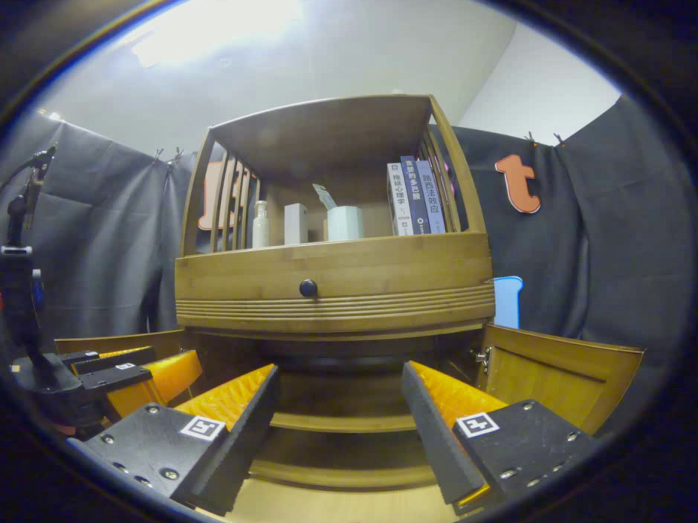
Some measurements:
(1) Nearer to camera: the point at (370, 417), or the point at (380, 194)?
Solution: The point at (370, 417)
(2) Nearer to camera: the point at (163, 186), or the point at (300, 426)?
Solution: The point at (300, 426)
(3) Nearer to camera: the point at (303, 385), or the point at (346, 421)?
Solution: The point at (346, 421)
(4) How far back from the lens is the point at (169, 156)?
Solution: 847 millimetres
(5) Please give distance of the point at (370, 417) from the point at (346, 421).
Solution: 48 millimetres
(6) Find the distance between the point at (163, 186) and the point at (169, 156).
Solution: 283 millimetres
